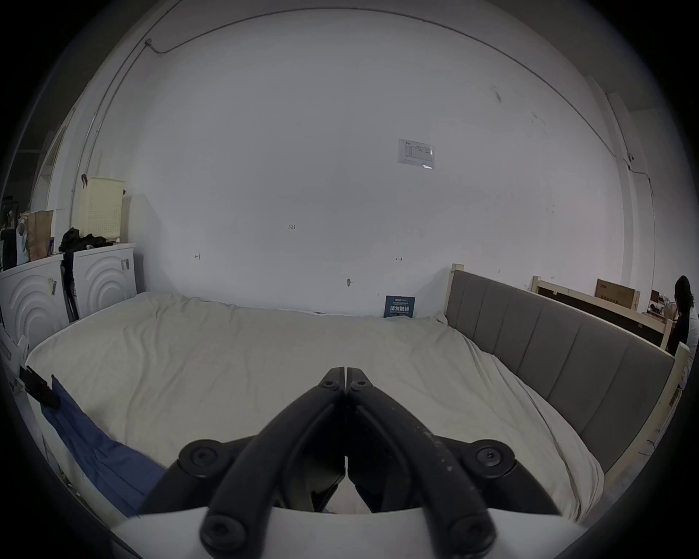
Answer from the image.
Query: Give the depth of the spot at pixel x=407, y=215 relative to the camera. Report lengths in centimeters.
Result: Close to 110.0 centimeters.
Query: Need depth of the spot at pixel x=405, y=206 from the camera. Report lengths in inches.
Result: About 42.9 inches from the camera.
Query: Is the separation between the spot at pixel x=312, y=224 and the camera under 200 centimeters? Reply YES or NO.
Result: YES
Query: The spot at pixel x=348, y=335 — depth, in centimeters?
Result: It's roughly 86.9 centimeters from the lens.
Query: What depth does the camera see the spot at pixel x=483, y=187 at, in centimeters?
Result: Maybe 107.2 centimeters.
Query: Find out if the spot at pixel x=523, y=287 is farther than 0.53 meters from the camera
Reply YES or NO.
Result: YES
